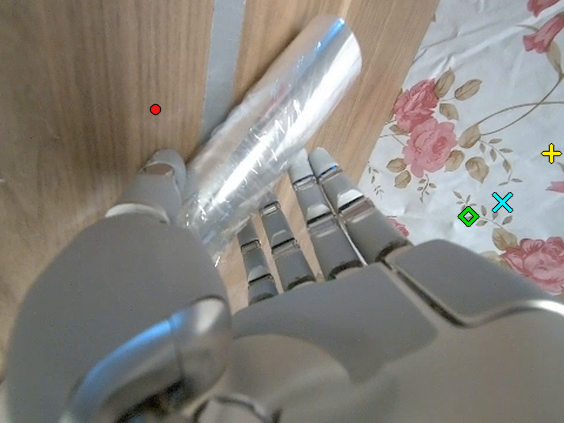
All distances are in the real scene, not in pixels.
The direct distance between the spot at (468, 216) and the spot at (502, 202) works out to 3.5 centimeters.
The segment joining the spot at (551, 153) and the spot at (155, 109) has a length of 36.0 centimeters.
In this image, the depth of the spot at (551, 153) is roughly 27.8 centimeters.
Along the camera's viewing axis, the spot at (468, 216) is 33.9 centimeters out.
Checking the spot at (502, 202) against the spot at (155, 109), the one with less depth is the spot at (155, 109).
